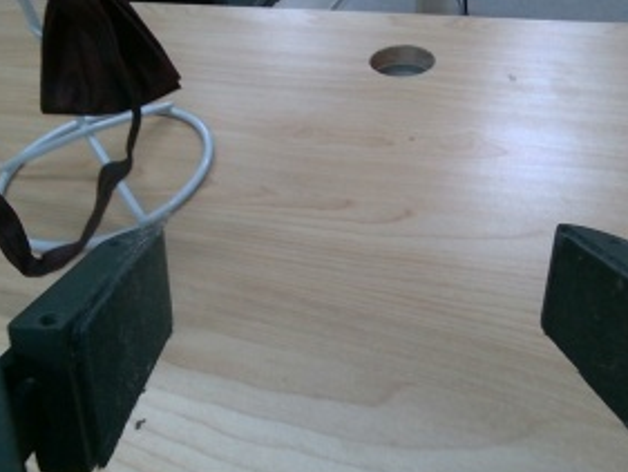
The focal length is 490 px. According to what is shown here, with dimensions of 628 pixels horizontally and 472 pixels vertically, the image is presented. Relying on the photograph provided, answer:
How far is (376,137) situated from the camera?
0.30m

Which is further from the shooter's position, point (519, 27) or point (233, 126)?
point (519, 27)

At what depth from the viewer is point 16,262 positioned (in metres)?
0.20

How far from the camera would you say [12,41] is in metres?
0.46

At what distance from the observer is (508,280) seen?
22.2 centimetres

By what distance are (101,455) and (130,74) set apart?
0.16m

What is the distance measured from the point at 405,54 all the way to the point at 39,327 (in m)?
0.36

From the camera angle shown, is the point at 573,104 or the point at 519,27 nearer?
the point at 573,104

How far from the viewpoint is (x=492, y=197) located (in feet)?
0.85

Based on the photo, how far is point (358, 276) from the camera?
0.23 m

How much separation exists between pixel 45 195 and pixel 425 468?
259 millimetres

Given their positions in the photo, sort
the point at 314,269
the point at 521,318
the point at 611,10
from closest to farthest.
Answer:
the point at 521,318 < the point at 314,269 < the point at 611,10

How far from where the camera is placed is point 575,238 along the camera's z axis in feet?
0.29

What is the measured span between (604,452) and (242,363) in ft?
0.46

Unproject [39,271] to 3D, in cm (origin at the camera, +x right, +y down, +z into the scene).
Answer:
(-11.7, 1.5, 20.8)

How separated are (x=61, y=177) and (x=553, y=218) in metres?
0.29

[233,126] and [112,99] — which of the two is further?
[233,126]

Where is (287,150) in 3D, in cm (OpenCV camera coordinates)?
(-1.6, -5.3, 30.1)

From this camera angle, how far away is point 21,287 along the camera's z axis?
0.808 feet

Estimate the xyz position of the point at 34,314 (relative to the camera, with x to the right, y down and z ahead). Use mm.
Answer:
(-39, 11, 68)

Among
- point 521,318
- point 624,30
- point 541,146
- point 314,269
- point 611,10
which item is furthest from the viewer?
point 611,10

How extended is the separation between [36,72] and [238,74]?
0.596 ft

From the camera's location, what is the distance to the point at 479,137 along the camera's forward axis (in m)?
0.29
